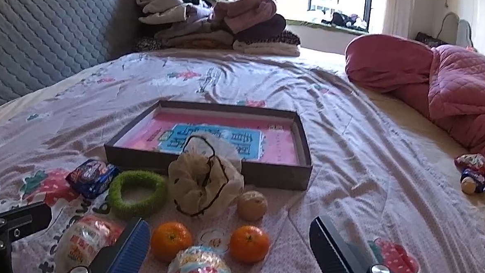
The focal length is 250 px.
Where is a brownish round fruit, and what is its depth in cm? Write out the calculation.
Location: (252, 205)
Opposite edges: (236, 206), (267, 206)
Apparent span = 267 − 236 = 31 px
Physical span ≈ 3.4 cm
Depth = focal length × physical span / apparent span = 250 × 3.4 / 31 = 27.4 cm
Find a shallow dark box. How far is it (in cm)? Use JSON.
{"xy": [275, 179], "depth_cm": 32.6}
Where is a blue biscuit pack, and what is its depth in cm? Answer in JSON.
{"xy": [92, 176], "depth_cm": 28.9}
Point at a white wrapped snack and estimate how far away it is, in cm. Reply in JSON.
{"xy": [86, 238], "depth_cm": 17.9}
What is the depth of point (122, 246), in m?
0.086
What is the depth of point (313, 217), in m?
0.277
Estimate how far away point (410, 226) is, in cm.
25.8
